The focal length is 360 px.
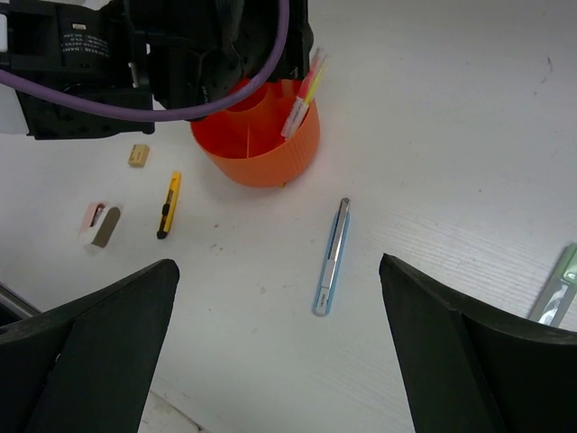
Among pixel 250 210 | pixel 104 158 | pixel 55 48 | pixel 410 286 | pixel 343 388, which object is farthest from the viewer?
pixel 104 158

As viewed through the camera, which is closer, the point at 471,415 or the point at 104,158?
the point at 471,415

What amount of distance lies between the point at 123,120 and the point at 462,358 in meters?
0.239

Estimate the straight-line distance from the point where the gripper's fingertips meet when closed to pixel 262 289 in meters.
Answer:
0.283

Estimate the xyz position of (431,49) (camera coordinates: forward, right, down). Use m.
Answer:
(0.495, 0.198, -0.239)

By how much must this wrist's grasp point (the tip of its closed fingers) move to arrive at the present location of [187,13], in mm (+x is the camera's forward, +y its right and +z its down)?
(57, -55, -140)

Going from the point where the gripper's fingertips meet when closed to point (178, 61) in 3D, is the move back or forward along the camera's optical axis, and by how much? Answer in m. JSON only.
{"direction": "forward", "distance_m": 0.078}

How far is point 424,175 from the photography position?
431mm

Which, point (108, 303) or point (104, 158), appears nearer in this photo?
point (108, 303)

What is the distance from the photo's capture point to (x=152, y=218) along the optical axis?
49.2 centimetres

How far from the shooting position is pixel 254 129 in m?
0.400

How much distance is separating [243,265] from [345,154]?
0.193 m

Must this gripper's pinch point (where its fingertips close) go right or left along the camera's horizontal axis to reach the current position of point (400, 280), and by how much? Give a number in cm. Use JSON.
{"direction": "right", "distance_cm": 4.3}

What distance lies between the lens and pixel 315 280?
414 millimetres

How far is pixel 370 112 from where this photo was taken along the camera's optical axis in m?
0.479

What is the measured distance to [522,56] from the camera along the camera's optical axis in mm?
462

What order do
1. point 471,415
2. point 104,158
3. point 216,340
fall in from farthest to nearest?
point 104,158, point 216,340, point 471,415

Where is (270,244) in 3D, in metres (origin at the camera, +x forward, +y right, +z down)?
(0.441, -0.024, 0.032)

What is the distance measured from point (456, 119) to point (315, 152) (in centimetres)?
18.5

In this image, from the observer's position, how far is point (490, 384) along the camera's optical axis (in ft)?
0.222

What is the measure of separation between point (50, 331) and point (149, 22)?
19.4cm

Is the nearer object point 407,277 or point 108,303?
point 108,303

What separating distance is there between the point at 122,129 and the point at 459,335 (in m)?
0.241

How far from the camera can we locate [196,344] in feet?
1.367

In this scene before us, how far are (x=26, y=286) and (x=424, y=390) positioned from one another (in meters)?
0.572

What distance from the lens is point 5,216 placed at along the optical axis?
552mm

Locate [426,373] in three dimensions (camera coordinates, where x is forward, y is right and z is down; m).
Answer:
(0.100, 0.039, 0.043)
